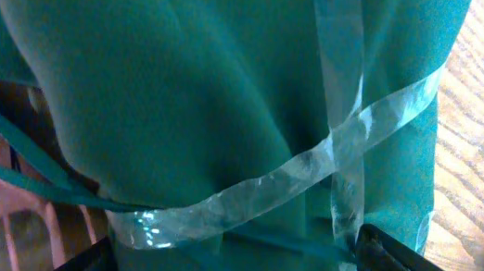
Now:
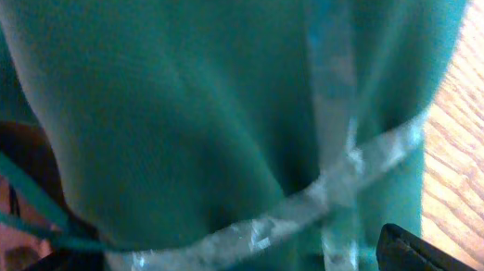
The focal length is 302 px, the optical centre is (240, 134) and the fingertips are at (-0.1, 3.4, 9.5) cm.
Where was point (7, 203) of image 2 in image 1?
[9, 162]
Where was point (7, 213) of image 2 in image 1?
[8, 168]
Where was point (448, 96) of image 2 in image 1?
[461, 63]
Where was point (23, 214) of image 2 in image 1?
[24, 171]
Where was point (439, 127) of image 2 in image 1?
[451, 95]
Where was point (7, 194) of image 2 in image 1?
[8, 154]
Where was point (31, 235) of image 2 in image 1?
[35, 198]
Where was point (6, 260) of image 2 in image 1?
[10, 221]
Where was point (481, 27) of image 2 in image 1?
out of view
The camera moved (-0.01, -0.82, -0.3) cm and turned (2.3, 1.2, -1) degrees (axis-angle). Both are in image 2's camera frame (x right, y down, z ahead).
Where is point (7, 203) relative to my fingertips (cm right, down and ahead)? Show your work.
In image 1: (9, 162)
Lens distortion: small
Corrected for the turn = (9, 162) rotated by (-2.3, -1.2, 1) degrees = (-3, 171)
Disparity in y = 171 - 203 = -32 px
Pixels from centre = 171 - 134 = 37 px
Depth = (focal length × move down - pixels from centre × move ahead) / disparity = (302 × (-0.82) - 37 × (-0.3)) / (-32) = (-247.64 - (-11.1)) / (-32) = -236.54 / (-32) = 7.4 cm
Right of the camera = (x - centre x) × depth / focal length = (7 - 240) × 7.4 / 302 = -5.7 cm
Down from the camera = (y - centre y) × depth / focal length = (203 - 134) × 7.4 / 302 = 1.7 cm
From the fingertips = (right, down, depth) - fingertips = (-5.7, 1.7, 7.4) - (-0.1, 3.4, 9.5) = (-5.6, -1.7, -2.1) cm
If I closed now, would that point be between the fingertips? no
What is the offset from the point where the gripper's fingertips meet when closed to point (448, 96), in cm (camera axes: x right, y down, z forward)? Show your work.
In image 1: (461, 63)
Lens distortion: small
Corrected for the turn = (461, 63) rotated by (-2.3, -1.2, 1) degrees = (451, 80)
Disparity in y = 80 - 96 = -16 px
Pixels from centre = 80 - 134 = -54 px
Depth = (focal length × move down - pixels from centre × move ahead) / disparity = (302 × (-0.82) - (-54) × (-0.3)) / (-16) = (-247.64 - 16.2) / (-16) = -263.84 / (-16) = 16.5 cm
Right of the camera = (x - centre x) × depth / focal length = (448 - 240) × 16.5 / 302 = 11.4 cm
Down from the camera = (y - centre y) × depth / focal length = (96 - 134) × 16.5 / 302 = -2.1 cm
From the fingertips = (right, down, depth) - fingertips = (11.4, -2.1, 16.5) - (-0.1, 3.4, 9.5) = (11.5, -5.5, 7.0) cm
If I closed now, would that point be between the fingertips? no
